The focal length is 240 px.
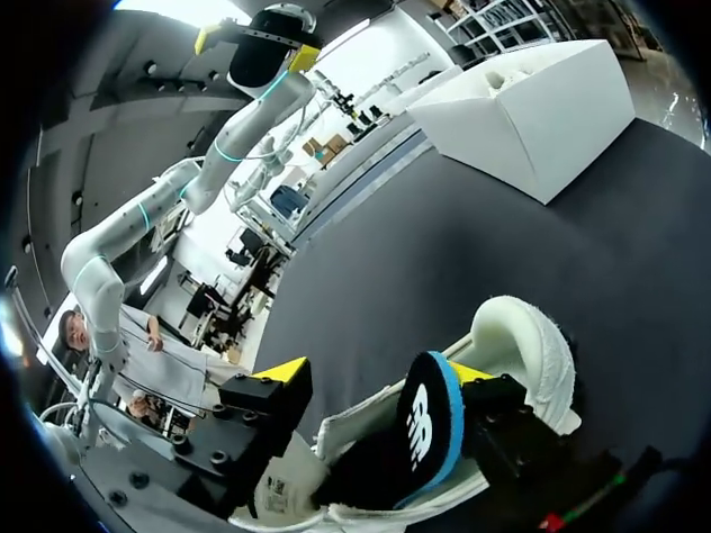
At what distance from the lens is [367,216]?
0.588 m

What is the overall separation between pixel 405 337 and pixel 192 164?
67.8 cm

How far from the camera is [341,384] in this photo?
279mm

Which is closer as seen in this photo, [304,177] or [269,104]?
[269,104]

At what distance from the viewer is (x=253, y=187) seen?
157.8cm

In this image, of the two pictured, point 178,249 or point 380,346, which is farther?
point 178,249

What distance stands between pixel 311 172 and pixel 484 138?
4.203 meters

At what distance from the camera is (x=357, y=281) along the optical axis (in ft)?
1.366

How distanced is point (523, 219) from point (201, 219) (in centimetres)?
553.0

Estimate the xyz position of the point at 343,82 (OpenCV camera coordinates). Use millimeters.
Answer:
(-249, -2882, 2881)

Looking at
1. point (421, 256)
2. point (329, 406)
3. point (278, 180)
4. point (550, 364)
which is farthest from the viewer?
point (278, 180)

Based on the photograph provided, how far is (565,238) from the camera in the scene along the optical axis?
164 mm

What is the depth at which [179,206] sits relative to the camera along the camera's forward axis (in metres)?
3.601

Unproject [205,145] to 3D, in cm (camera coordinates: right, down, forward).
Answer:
(-307.0, -243.9, 360.4)

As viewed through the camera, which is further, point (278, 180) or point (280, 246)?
point (278, 180)

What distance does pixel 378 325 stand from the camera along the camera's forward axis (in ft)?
0.993

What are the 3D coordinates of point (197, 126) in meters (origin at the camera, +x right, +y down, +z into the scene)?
(-3.095, -2.695, 3.192)

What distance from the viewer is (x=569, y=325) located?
0.406 feet

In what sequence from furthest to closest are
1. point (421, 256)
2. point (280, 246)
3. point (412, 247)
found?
point (280, 246) → point (412, 247) → point (421, 256)

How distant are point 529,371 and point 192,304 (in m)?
5.160

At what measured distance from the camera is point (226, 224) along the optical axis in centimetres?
440.4

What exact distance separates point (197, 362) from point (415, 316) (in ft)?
4.122

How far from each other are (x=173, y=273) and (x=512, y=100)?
6.606 metres
